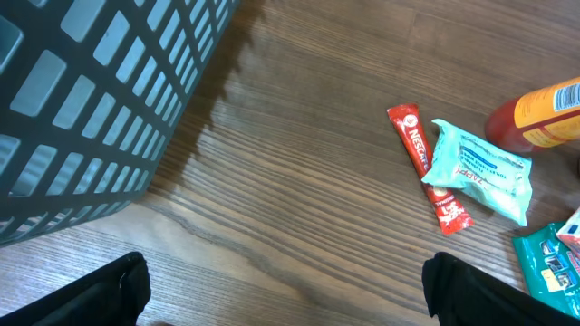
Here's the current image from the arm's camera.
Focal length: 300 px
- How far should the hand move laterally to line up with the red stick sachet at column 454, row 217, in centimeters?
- 17.7 centimeters right to line up with the red stick sachet at column 454, row 217.
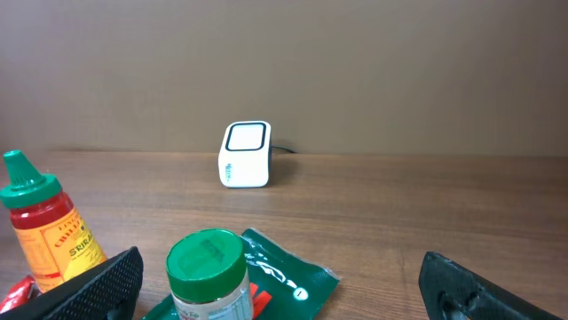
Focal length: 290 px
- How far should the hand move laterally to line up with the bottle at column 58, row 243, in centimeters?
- 19.9 centimeters left to line up with the bottle at column 58, row 243.
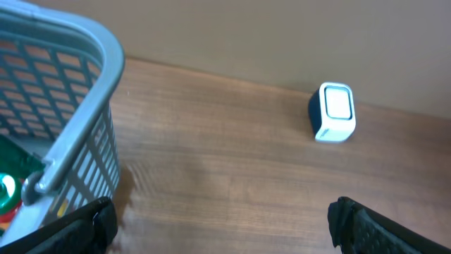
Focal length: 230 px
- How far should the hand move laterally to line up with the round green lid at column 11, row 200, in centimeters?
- 27.9 centimeters left to line up with the round green lid at column 11, row 200.
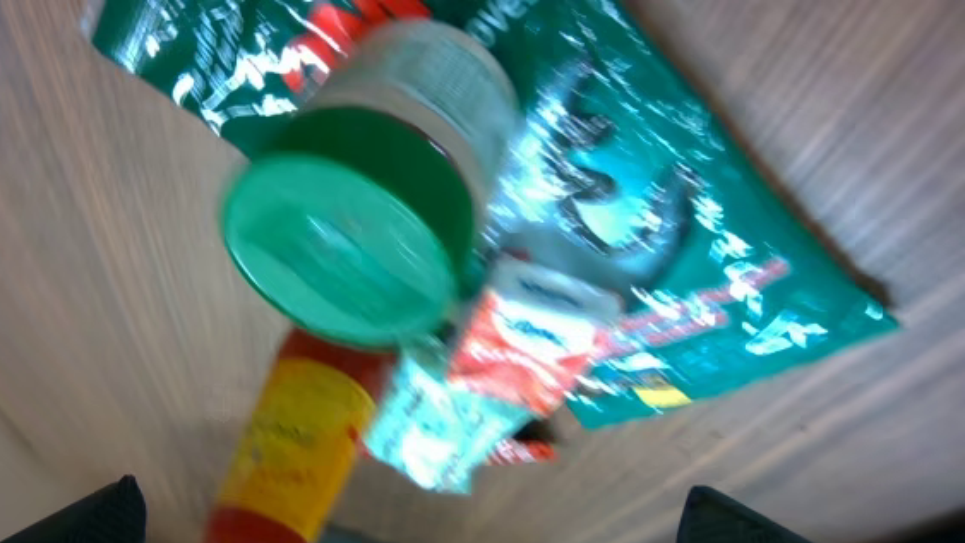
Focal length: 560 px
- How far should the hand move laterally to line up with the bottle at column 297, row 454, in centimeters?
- 5.0 centimeters left to line up with the bottle at column 297, row 454.
